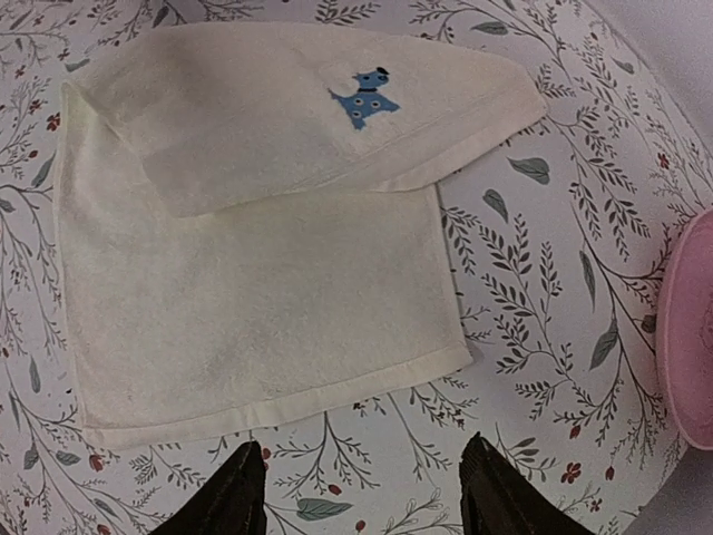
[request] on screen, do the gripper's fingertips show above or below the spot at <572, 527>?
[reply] above
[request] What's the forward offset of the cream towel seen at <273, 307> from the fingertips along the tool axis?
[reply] ~114 mm
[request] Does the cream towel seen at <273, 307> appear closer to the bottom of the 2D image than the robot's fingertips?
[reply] no
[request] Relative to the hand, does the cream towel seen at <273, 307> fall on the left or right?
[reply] left
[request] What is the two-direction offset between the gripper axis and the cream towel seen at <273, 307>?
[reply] 48 mm to the left, 21 mm down
